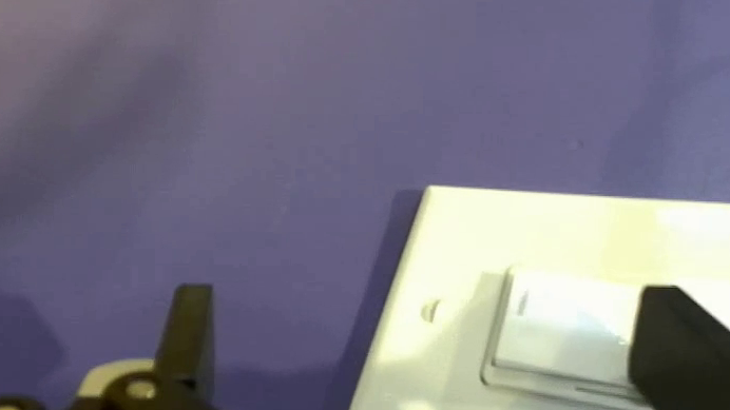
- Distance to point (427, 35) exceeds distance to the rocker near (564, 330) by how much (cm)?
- roughly 9.8 cm
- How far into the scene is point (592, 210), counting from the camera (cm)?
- roughly 20.0 cm
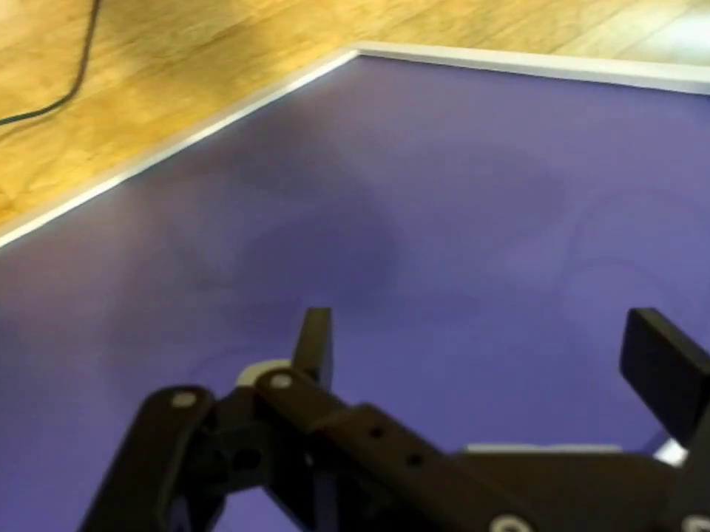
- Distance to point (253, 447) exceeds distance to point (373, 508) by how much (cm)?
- roughly 3.0 cm
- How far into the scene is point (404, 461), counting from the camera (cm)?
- roughly 8.5 cm
